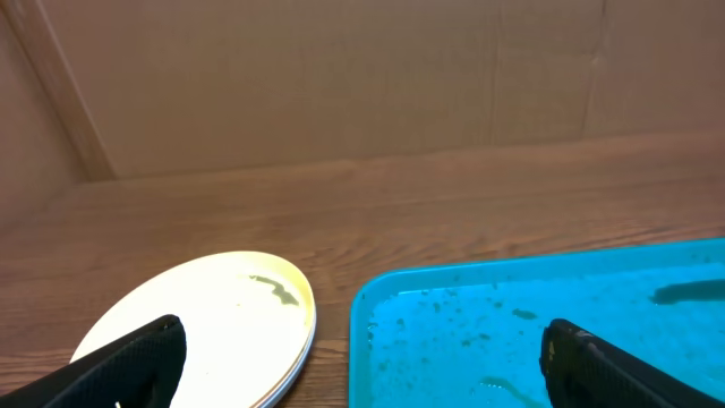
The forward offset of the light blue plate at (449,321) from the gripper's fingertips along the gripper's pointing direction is 158 millimetres.
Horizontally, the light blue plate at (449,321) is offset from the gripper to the right.
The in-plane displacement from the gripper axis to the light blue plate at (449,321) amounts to 70 millimetres to the right and 146 millimetres down.
